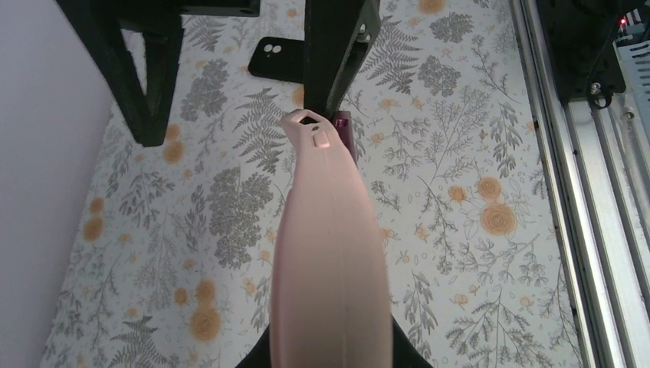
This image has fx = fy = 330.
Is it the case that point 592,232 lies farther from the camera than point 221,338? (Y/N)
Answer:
N
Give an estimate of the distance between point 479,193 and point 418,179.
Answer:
~0.077 m
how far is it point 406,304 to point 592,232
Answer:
~0.227 m
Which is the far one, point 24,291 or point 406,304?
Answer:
Point 24,291
